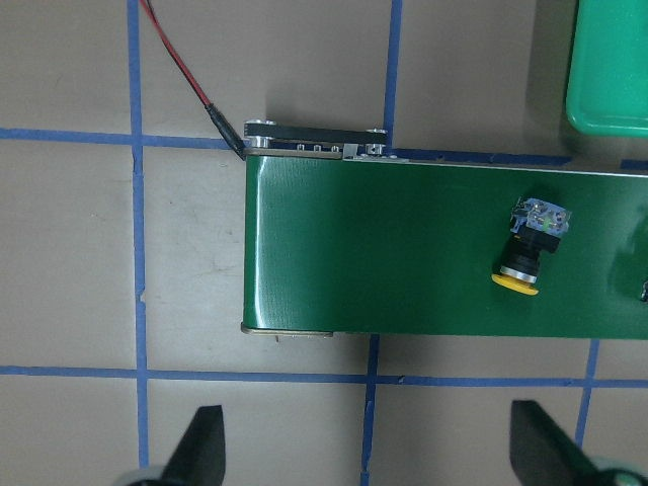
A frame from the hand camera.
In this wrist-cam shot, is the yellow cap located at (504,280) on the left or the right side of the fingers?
right
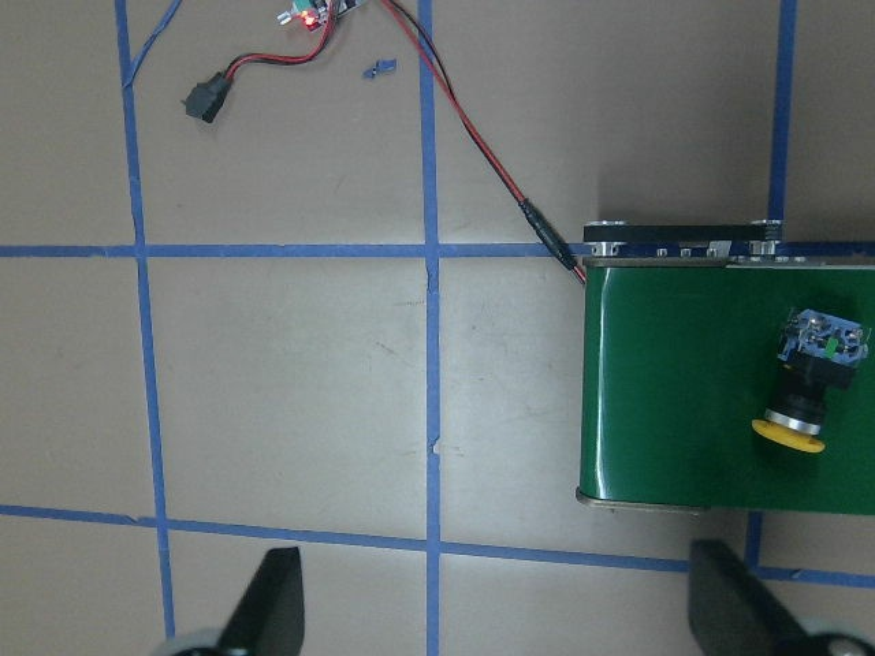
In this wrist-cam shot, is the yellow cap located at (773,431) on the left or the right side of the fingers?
right
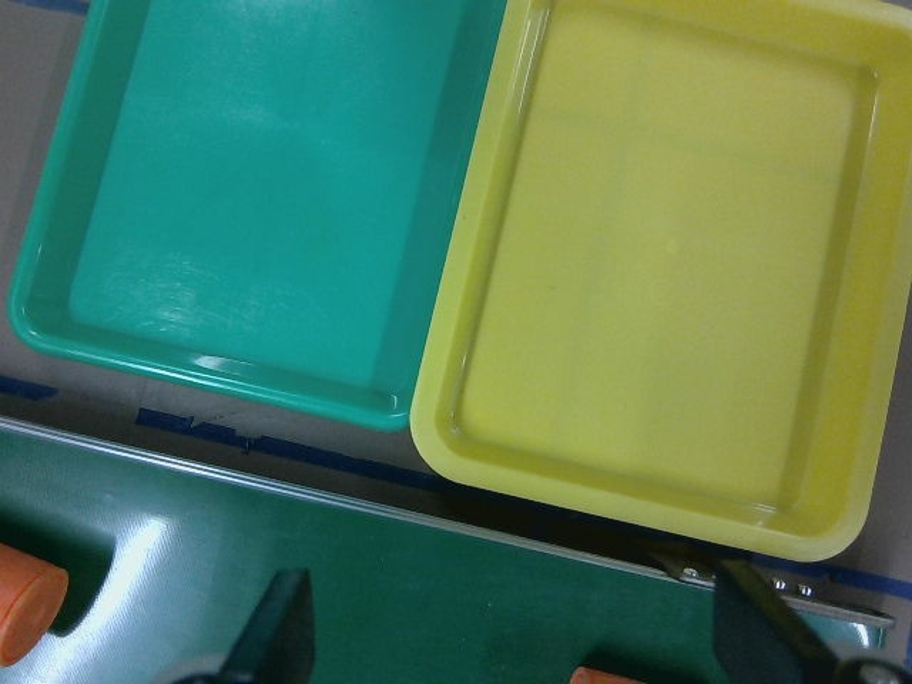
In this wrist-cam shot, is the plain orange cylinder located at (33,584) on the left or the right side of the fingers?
left
